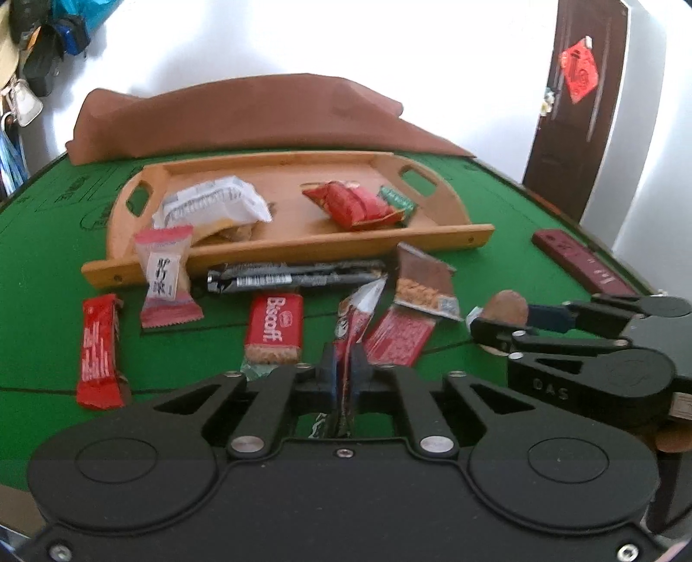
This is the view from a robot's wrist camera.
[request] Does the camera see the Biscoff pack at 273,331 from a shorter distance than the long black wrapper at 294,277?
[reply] yes
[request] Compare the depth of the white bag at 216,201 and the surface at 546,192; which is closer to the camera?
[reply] the white bag at 216,201
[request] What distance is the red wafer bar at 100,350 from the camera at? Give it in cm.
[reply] 15.3cm
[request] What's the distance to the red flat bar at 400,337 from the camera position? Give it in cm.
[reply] 20.3cm
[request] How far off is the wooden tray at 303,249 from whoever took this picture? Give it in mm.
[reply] 251mm
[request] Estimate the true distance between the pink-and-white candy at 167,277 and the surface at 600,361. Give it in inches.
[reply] 9.9in
